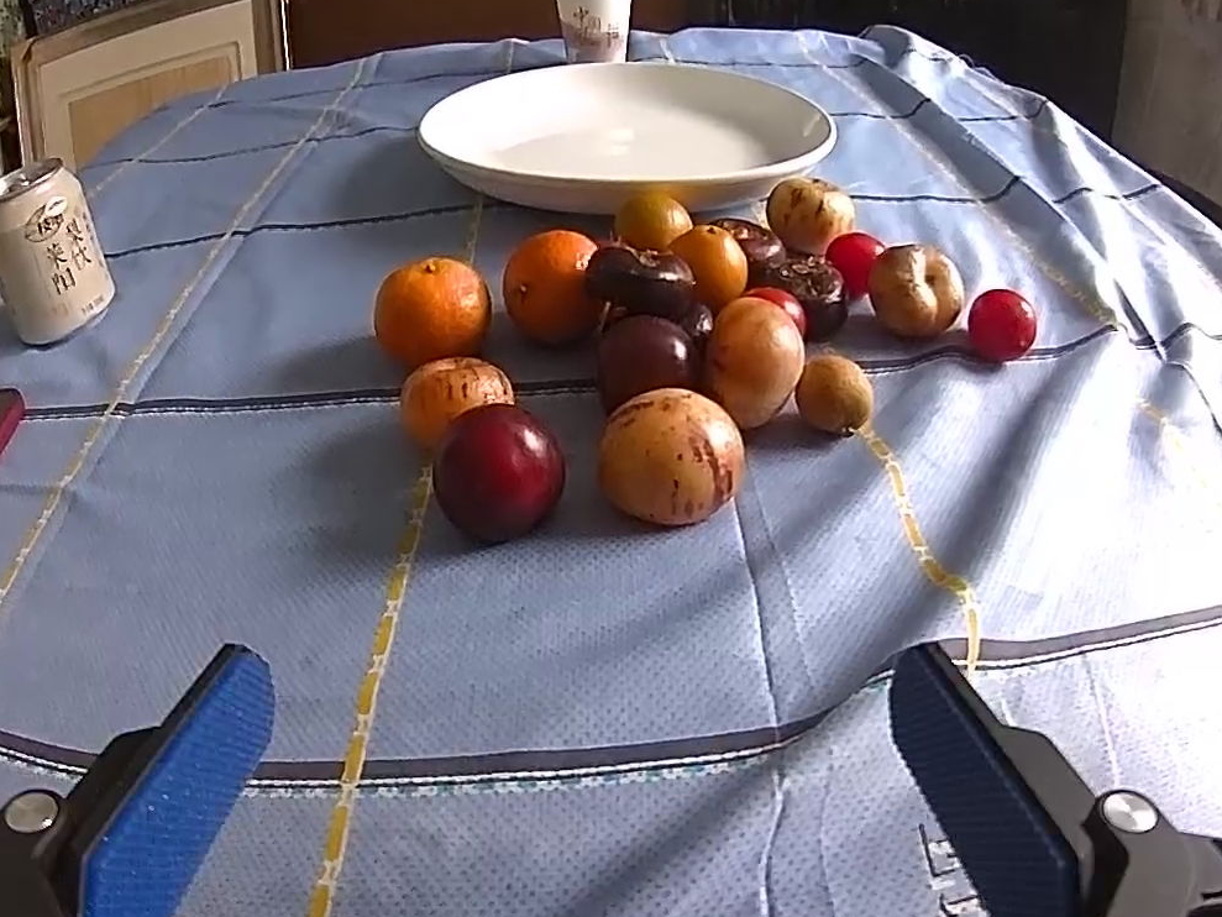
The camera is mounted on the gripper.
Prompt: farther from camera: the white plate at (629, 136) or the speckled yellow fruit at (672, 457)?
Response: The white plate.

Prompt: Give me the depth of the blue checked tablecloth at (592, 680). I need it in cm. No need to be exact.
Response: Approx. 18 cm.

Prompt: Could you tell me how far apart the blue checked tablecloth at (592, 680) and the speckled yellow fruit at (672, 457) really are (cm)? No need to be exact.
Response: Approx. 7 cm.

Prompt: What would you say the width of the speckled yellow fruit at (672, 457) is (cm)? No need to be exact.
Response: Approx. 4 cm.

